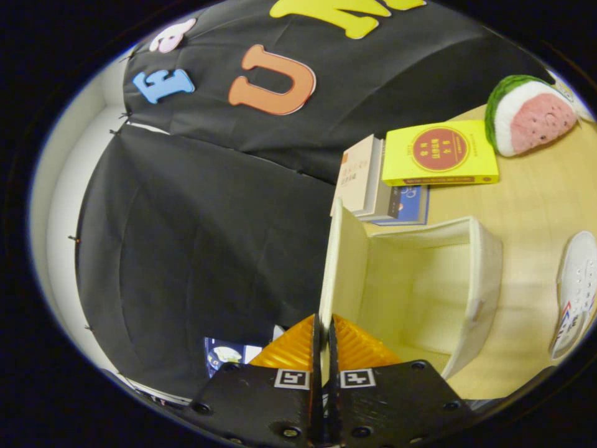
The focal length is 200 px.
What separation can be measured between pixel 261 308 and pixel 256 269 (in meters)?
0.231

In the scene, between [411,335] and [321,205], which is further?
[321,205]

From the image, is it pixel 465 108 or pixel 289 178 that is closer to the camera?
pixel 465 108

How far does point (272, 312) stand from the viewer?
909 mm

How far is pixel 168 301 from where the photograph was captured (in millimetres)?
773

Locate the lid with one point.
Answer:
(343, 261)

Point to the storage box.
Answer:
(485,274)

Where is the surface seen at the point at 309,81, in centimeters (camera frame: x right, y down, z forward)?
(0.9, -52.0, 47.6)

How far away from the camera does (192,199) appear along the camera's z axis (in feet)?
2.835

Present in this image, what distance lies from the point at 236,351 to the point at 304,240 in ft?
2.445

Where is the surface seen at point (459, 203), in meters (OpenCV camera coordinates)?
(0.348, -0.057, 0.332)

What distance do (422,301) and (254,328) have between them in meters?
0.853

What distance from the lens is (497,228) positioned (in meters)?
0.233

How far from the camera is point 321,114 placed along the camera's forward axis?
24.07 inches

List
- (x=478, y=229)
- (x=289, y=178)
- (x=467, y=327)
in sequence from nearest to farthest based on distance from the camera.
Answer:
(x=467, y=327) < (x=478, y=229) < (x=289, y=178)

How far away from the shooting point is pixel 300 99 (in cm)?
56.8

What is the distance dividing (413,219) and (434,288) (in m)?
0.192

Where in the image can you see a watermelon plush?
(528,115)

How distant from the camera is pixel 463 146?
28.5 centimetres

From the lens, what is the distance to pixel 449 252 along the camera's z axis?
0.301 meters

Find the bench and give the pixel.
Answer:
(541, 199)
